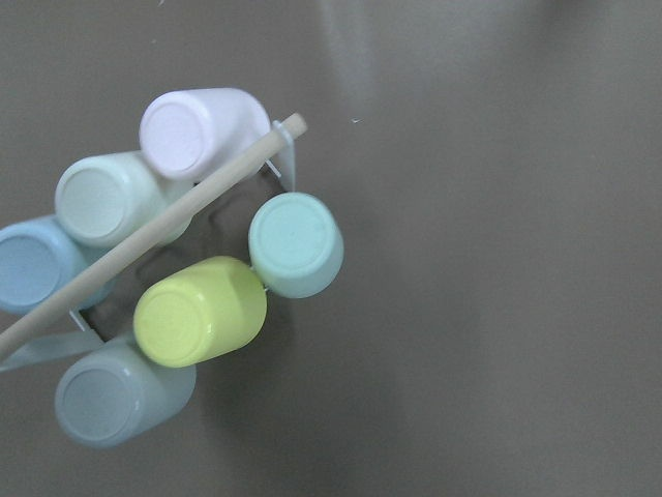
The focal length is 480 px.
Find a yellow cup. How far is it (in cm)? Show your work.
Position in the image: (199, 310)
Endpoints: (183, 270), (217, 356)
Apparent size = sqrt((217 - 183)^2 + (356 - 270)^2) = 92 px
True size: about 6.2 cm
Distance from the camera = focal length * true size / apparent size = 480 * 6.2 / 92 = 32.3 cm
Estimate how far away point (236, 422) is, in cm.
45.2
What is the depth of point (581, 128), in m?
0.510
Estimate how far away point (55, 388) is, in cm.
44.4
